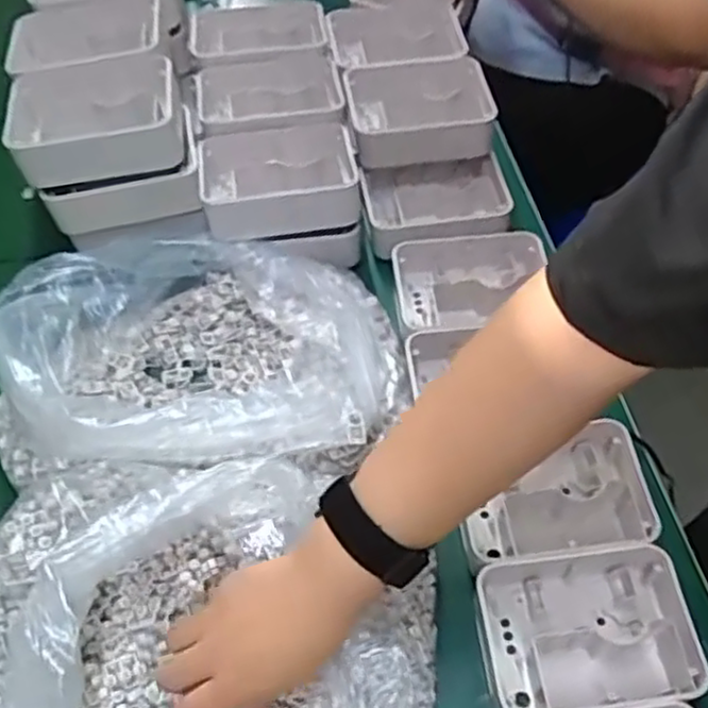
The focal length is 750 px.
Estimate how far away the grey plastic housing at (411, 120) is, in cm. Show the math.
Opposite edges: (349, 121), (495, 104)
Actual size ≈ 13.5 cm
Apparent size = √((495 − 349)² + (121 − 104)²) = 147 px
Depth = focal length × actual size ÷ apparent size = 750 × 13.5 ÷ 147 = 68.9 cm
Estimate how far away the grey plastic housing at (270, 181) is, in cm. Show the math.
Opposite edges: (199, 177), (359, 177)
Actual size ≈ 13.4 cm
Apparent size = 359 − 199 = 160 px
Depth = focal length × actual size ÷ apparent size = 750 × 13.4 ÷ 160 = 62.8 cm
